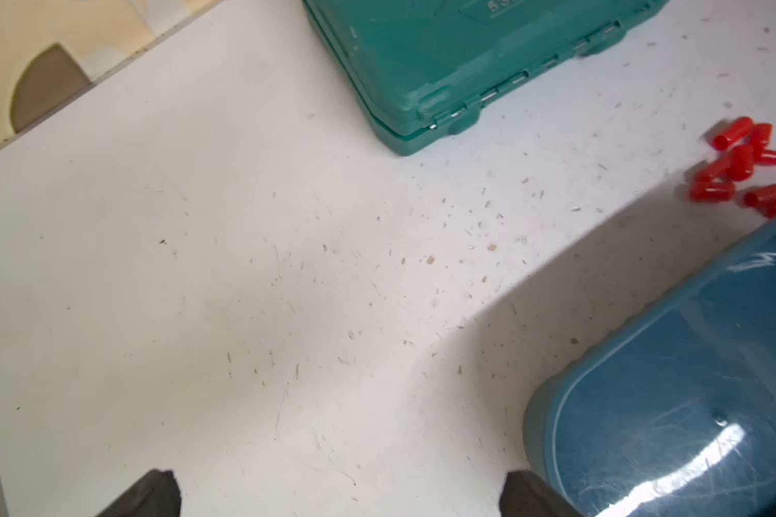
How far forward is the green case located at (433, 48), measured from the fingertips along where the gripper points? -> Approximately 21.1cm.
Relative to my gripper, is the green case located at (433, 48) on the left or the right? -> Right, no doubt.
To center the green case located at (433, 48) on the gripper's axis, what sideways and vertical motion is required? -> Move the gripper 6.2cm right and 12.0cm up.
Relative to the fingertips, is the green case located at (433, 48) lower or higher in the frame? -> The green case located at (433, 48) is higher in the frame.
